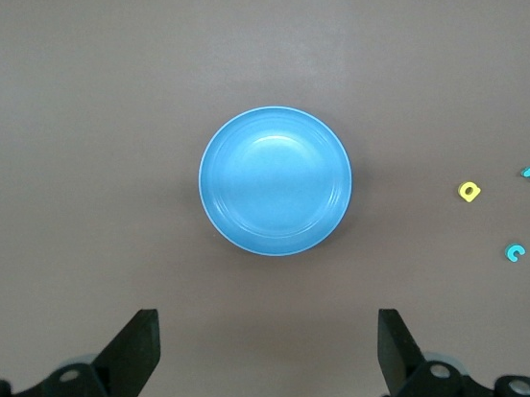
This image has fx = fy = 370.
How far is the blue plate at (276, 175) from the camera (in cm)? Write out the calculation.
Physical size ≈ 19.6 cm
Edge pixels: (199, 181), (350, 181)
Size in the image = 350 - 199 = 151 px
Depth = focal length · physical size / size in the image = 370 · 19.6 / 151 = 48.0 cm
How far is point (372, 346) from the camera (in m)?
0.550
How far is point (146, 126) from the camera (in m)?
0.489
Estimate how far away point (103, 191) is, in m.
0.502
